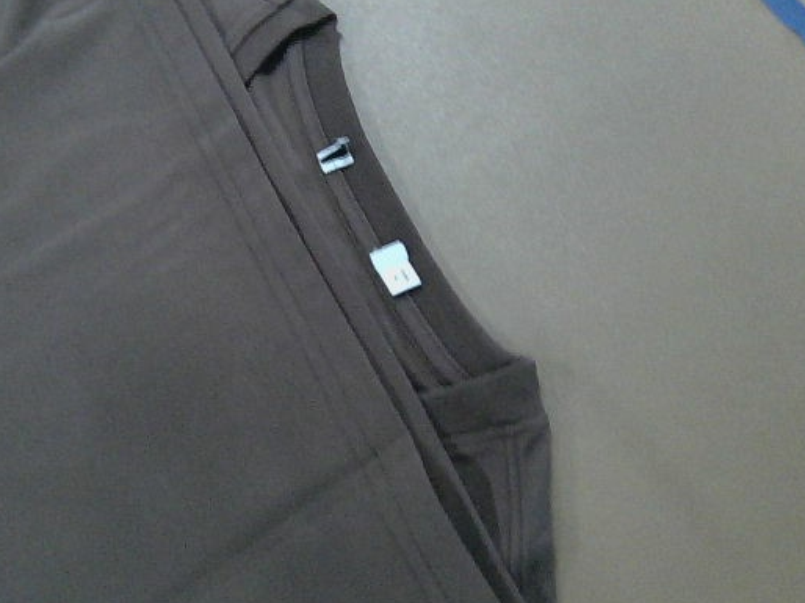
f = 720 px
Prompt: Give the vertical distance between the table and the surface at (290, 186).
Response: Relative to the table, the height of the surface at (290, 186) is 0 mm.

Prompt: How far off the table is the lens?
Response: The lens's height over the table is 256 mm.

